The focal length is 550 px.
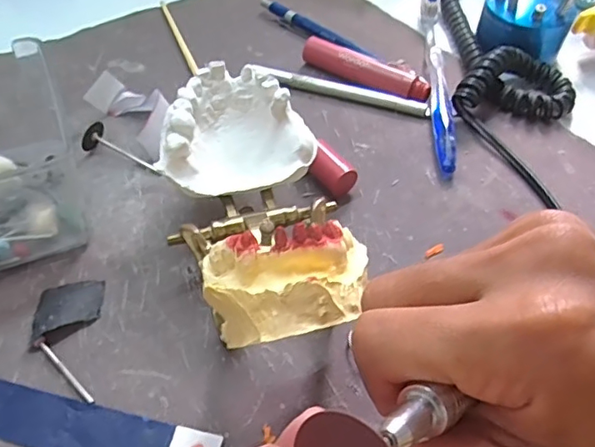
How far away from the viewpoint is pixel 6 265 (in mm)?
252

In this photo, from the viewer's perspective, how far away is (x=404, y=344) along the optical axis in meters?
0.137

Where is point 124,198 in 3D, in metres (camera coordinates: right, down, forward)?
(-0.091, -0.013, 0.288)

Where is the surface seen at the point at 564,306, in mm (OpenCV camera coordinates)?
(59, 18, 122)

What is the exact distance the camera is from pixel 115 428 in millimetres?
212

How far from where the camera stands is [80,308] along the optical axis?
0.240 meters

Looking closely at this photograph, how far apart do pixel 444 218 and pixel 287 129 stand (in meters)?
0.096

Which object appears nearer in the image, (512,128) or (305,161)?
(305,161)

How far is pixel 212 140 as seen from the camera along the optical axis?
263 millimetres

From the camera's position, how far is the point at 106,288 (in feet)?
0.827

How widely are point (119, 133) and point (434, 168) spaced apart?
0.182 m

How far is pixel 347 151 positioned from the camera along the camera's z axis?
1.050ft

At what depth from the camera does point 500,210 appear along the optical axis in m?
0.291

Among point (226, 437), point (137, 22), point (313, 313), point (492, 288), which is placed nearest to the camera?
point (492, 288)

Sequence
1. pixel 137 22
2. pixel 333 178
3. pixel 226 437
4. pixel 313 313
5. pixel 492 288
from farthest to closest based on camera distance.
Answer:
pixel 137 22 > pixel 333 178 > pixel 226 437 > pixel 313 313 > pixel 492 288

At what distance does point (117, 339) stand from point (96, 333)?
0.010m

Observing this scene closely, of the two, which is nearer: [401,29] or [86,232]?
[86,232]

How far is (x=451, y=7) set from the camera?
0.411m

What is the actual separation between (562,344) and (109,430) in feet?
0.551

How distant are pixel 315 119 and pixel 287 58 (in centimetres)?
6.1

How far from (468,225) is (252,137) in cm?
12.0

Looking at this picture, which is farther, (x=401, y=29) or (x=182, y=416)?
(x=401, y=29)

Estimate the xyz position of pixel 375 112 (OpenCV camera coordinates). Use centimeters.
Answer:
(4.8, -6.9, 34.0)
